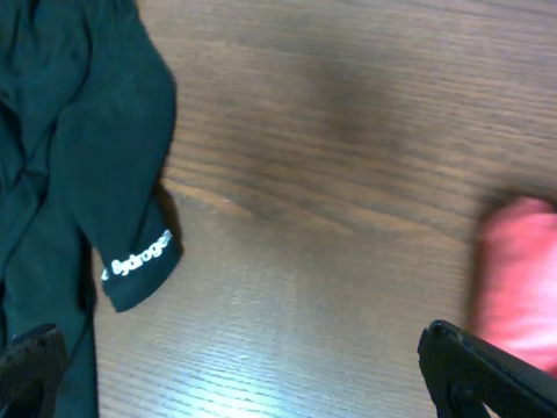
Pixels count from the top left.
Input: how far ahead of the gripper tips is the black garment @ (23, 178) along its axis
[meters] No need to be exact. Leave out the unit.
Output: 0.19
Input: If the gripper were to line up with the black garment, would it shift left or right?
Output: left
Input: Left or right: where is the cloth @ (544, 309) relative to the jaws?
Output: right
Input: Along the tool's pointing axis, how far past the tip is the cloth @ (544, 309), in meters? No need to be exact. Leave out the unit.
Output: 0.10
